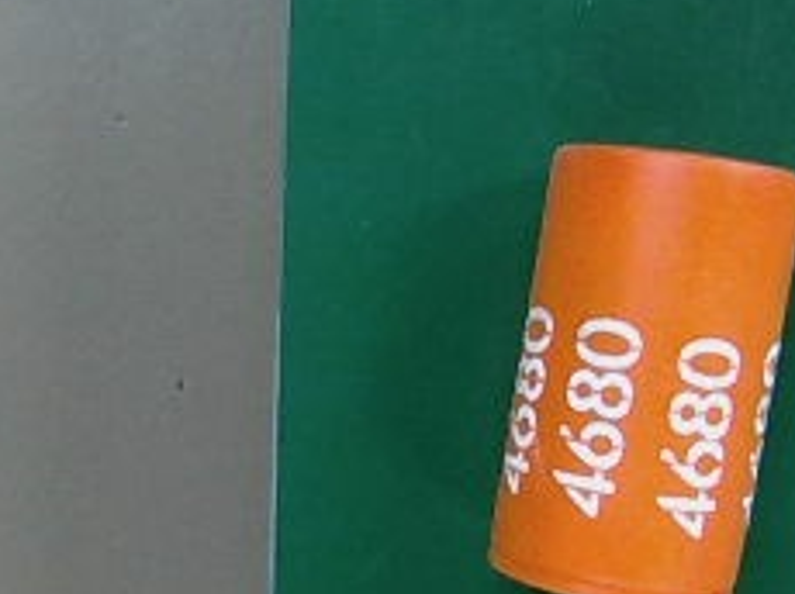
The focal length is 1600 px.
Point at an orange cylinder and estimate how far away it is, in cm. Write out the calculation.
Pixel: (672, 243)
Endpoints: (525, 356), (770, 400)
Size in pixels = √((770 - 525)² + (400 - 356)²) = 249 px
Physical size ≈ 4.5 cm
Distance = focal length · physical size / size in pixels = 1600 · 4.5 / 249 = 28.9 cm
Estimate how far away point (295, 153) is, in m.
0.32
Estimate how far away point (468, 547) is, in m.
0.32
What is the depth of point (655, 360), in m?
0.29
